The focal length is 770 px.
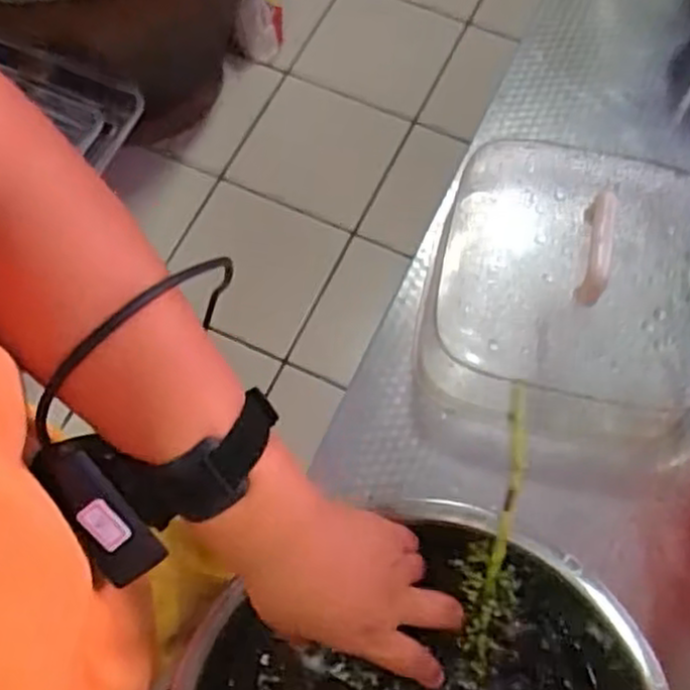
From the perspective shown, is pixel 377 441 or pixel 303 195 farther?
pixel 303 195

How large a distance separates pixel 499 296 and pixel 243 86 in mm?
1293

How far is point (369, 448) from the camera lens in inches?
22.79

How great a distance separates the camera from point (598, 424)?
0.552m

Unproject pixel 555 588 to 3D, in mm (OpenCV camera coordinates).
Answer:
(133, 154, 480)

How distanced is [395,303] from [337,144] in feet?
3.770

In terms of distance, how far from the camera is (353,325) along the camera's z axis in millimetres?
1607

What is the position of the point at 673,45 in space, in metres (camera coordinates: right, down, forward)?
(0.312, -0.282, 0.733)

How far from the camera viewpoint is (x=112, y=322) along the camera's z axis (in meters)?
0.320

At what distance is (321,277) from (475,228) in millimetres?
1040

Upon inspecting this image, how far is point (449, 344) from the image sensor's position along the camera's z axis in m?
0.555

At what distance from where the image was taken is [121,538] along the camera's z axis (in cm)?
35.6

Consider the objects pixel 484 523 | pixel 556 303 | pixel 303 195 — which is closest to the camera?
pixel 484 523

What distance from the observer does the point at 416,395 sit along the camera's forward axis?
23.64 inches

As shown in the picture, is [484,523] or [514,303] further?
[514,303]

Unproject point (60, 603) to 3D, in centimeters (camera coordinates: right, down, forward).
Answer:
(-10.8, 9.9, 28.9)

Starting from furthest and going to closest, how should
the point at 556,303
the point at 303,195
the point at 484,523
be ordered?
the point at 303,195
the point at 556,303
the point at 484,523

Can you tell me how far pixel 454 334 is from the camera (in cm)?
55.2

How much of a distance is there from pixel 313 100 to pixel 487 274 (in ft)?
4.099

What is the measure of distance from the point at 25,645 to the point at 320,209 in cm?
149.8

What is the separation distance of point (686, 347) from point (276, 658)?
34.9 centimetres

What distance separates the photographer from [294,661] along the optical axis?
1.609 feet

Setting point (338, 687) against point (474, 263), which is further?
point (474, 263)
